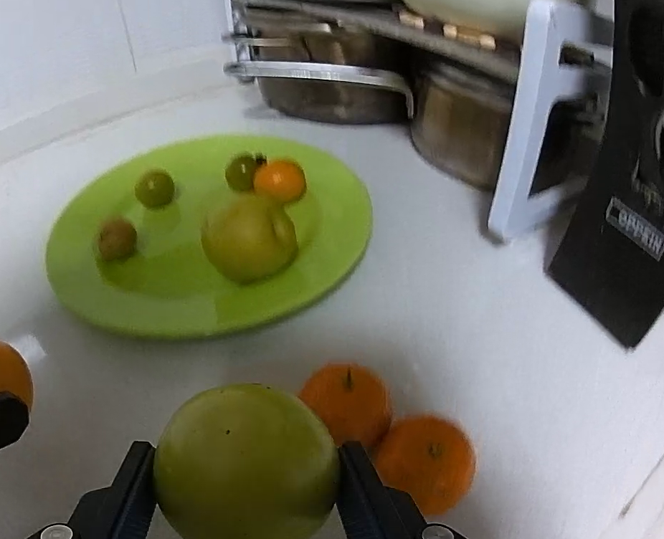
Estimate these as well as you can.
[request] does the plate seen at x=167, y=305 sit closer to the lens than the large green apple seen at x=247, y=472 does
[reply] No
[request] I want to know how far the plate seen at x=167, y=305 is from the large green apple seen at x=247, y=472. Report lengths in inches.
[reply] Around 6.3 inches
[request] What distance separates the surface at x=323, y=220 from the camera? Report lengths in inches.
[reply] Around 11.3 inches
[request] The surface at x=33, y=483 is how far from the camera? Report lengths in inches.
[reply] Around 6.0 inches
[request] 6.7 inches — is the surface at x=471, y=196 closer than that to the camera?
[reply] No
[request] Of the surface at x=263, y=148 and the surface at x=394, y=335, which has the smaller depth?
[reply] The surface at x=394, y=335
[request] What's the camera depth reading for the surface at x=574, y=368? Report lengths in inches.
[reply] Around 8.8 inches
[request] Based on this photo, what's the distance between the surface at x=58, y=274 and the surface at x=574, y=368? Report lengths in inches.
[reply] Around 12.3 inches
